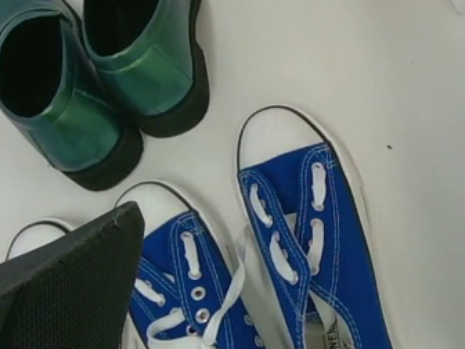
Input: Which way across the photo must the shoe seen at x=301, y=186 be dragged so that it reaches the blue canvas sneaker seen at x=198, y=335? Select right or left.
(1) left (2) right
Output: (1) left
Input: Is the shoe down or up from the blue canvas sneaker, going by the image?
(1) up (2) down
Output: (1) up
